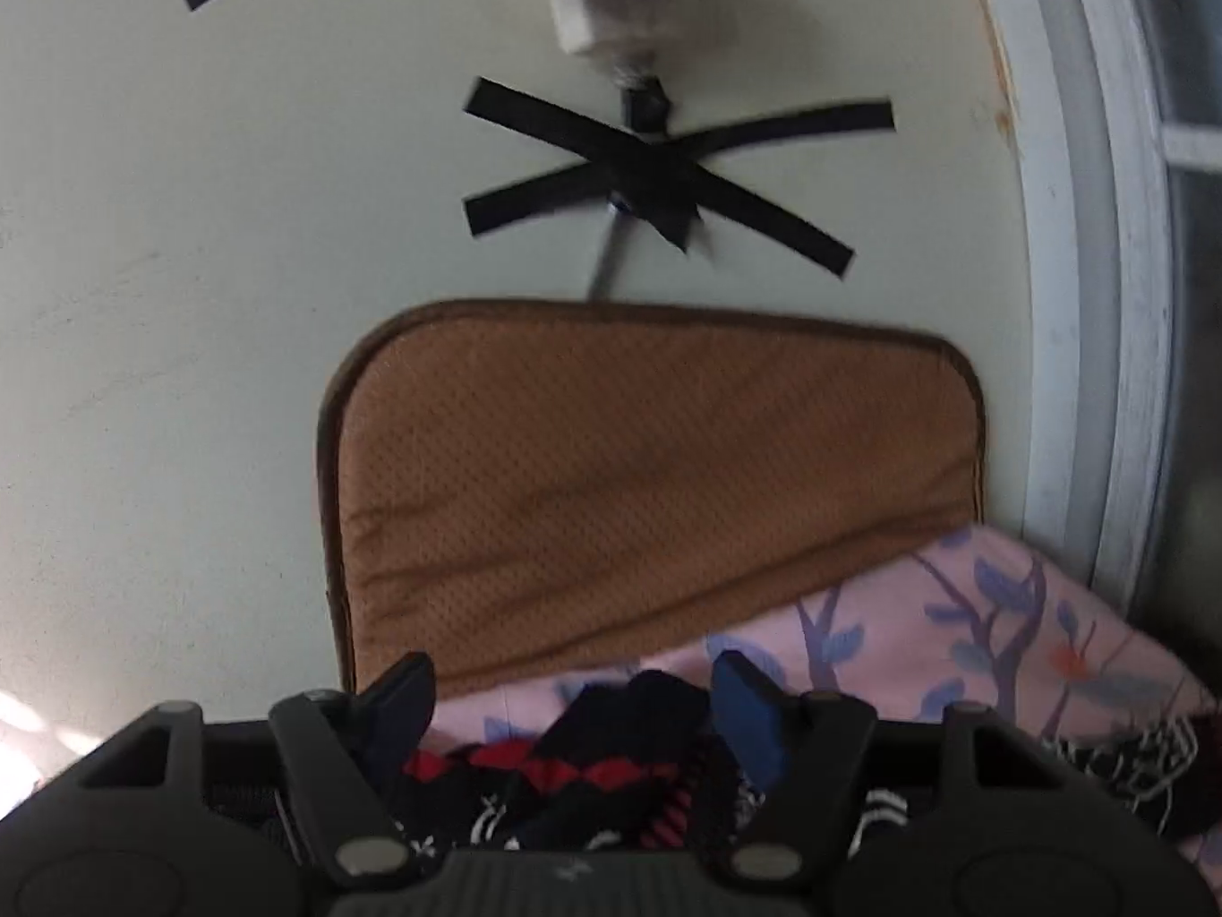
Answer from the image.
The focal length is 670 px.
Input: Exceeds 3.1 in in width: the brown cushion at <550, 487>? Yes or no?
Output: yes
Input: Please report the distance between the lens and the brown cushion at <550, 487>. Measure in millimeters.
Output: 279 mm
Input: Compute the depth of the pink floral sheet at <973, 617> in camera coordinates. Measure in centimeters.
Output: 28.2 cm
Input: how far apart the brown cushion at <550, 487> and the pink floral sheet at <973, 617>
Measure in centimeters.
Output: 21.1 cm
